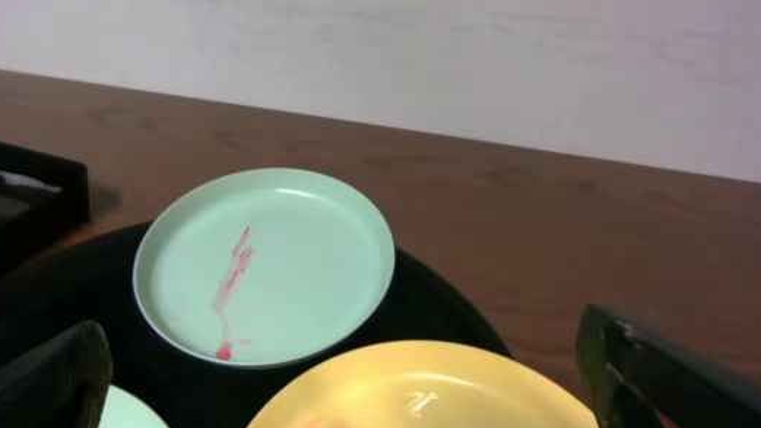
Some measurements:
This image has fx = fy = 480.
Could you tell me the width of the pale plate at (266, 256)? (Unit: centimeters) Round it.
=> I'd say 18 cm.
What distance is the pale plate at (266, 256) from the camera at? (Unit: centimeters) Round it.
=> Looks like 35 cm.
